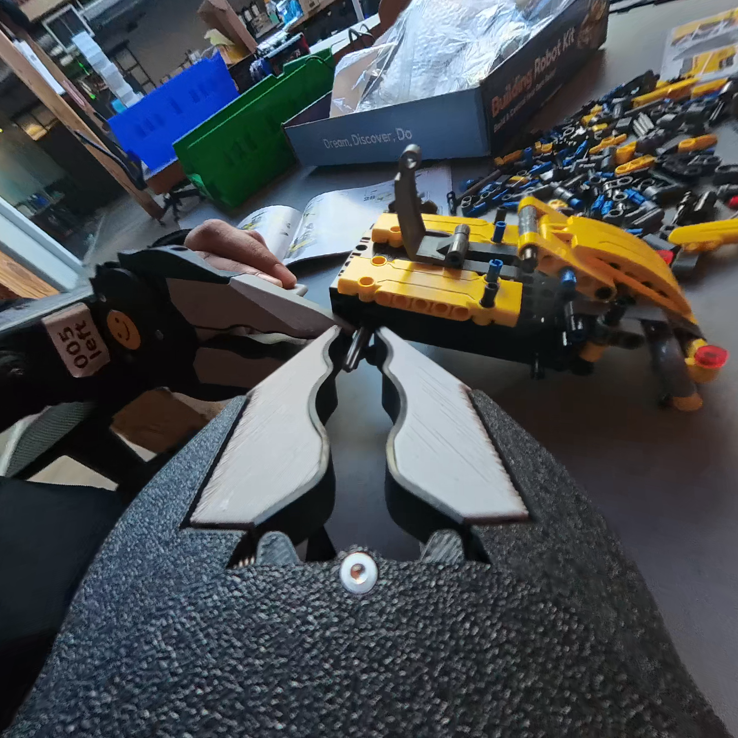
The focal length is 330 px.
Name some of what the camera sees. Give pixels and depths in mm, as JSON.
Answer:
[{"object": "yellow-and-black brick model", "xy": [449, 285], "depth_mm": 131}, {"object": "thin black pin", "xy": [353, 349], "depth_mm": 142}, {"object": "open kit box", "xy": [457, 111], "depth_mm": 284}, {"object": "instruction booklet", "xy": [305, 230], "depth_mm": 347}]

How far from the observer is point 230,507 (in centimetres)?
6.5

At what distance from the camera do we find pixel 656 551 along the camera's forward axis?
0.372 ft

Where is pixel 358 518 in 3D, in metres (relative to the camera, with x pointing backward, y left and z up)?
(-0.159, 0.005, -0.071)

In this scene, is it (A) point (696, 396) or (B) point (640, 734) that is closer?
(B) point (640, 734)

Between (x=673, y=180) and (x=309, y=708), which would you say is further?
(x=673, y=180)

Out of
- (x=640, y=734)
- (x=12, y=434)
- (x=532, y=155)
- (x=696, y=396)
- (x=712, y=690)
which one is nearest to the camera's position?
(x=640, y=734)

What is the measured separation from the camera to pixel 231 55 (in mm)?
1237

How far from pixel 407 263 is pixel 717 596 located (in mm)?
150

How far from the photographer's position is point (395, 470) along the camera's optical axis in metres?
0.073

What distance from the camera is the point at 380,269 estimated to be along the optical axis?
142 millimetres

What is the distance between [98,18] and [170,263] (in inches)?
296.82

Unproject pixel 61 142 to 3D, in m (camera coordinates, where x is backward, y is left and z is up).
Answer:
(-4.704, 4.574, 3.359)

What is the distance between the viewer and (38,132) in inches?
180.00

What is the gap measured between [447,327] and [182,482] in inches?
4.41

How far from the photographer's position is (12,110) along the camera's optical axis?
445.3cm

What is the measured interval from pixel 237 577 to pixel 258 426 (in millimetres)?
38

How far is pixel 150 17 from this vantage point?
4.636 m
